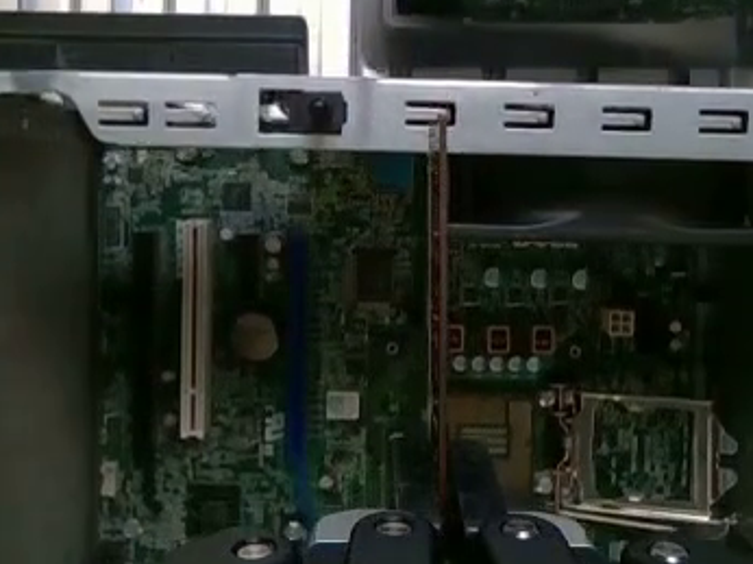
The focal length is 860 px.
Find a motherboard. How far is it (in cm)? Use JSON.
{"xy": [268, 388], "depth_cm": 35.2}
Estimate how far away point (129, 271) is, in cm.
35.0
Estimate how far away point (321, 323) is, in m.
0.352
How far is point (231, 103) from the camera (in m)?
0.193
